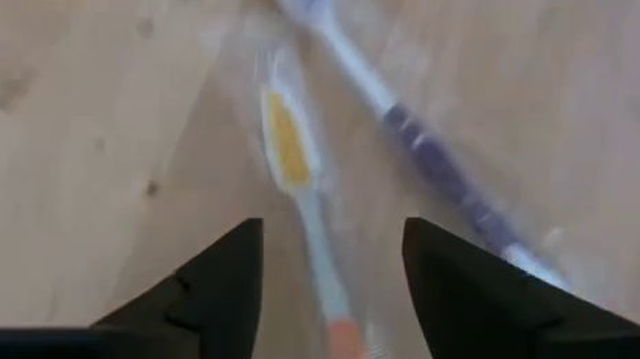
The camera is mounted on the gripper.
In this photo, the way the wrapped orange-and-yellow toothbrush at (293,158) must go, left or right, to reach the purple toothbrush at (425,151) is right.
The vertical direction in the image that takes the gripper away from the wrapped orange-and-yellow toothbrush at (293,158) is down.
